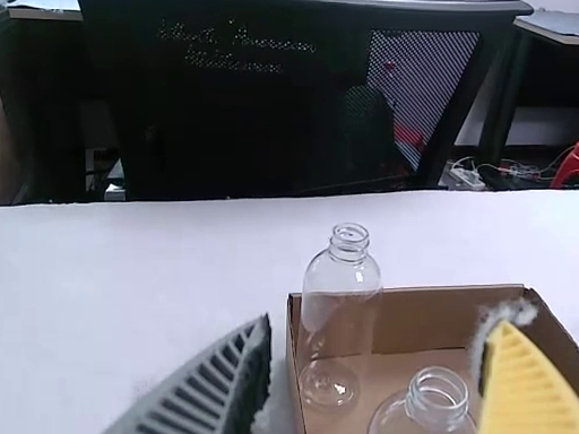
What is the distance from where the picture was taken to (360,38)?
1.933ft

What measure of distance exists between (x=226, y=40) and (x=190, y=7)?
50 millimetres

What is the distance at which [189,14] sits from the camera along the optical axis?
0.560 m

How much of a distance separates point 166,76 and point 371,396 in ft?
1.399

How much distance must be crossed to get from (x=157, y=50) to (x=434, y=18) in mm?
315

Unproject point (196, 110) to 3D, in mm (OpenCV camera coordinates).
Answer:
(-113, -130, 625)

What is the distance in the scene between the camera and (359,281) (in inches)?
11.31

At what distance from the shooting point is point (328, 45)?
1.938 feet

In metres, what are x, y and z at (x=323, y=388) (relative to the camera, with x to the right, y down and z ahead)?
(0.022, 0.111, 0.332)

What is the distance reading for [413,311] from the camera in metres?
0.362

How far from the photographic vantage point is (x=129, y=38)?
0.573m

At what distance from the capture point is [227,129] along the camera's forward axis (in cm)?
64.5

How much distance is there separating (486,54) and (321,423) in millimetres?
480

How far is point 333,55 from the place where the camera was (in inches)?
23.54

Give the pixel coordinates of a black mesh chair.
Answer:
[233,85]
